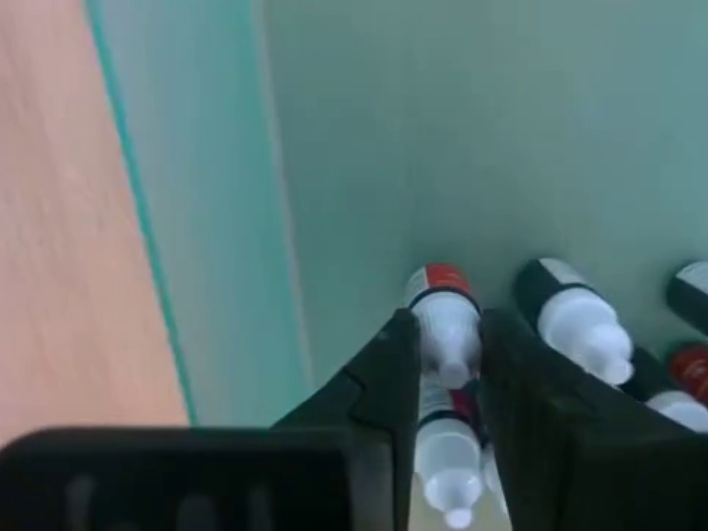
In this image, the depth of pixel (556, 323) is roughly 11.2cm.
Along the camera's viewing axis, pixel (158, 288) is 13.8cm out.
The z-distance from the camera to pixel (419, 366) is 9.7cm.
